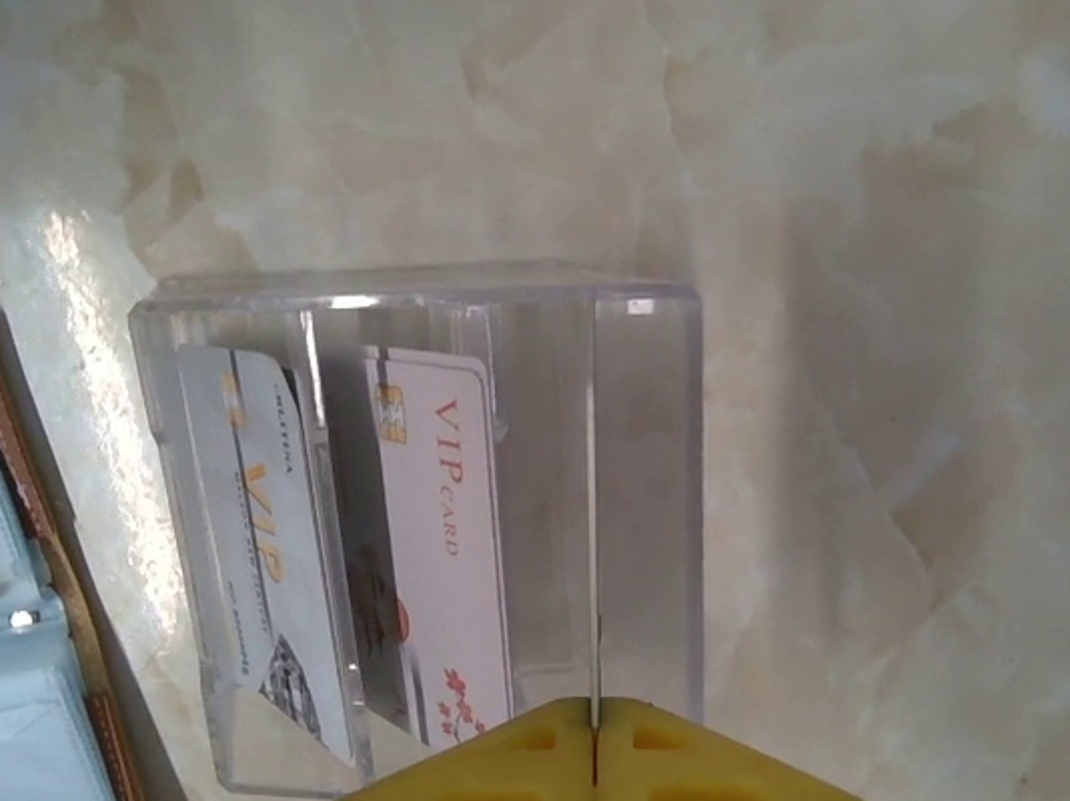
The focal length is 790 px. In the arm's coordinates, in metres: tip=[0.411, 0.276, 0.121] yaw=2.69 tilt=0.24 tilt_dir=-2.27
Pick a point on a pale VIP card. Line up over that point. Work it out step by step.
Pale VIP card: pixel (243, 409)
Going straight down, the gripper lands at: (568, 490)
Error right in the picture ≈ -0.067 m
Error up in the picture ≈ 0.028 m
Picture right, in the arm's axes = (cos(yaw), sin(yaw)) = (cos(2.69), sin(2.69)) = (-0.900, 0.436)
Picture up, in the arm's axes = (-sin(yaw), cos(yaw)) = (-0.436, -0.900)
Move = error right × picture right + error up × picture up = -0.067 × (-0.900, 0.436) + 0.028 × (-0.436, -0.900) = (0.048, -0.054) m
Goal = tip + move = (0.411, 0.276) + (0.048, -0.054) = (0.459, 0.222) m
Length of the move = √(0.048² + (-0.054)²) = 0.072 m
Lined up to begin with (within 0.02 m)? 0.072 ≥ 0.02, so no
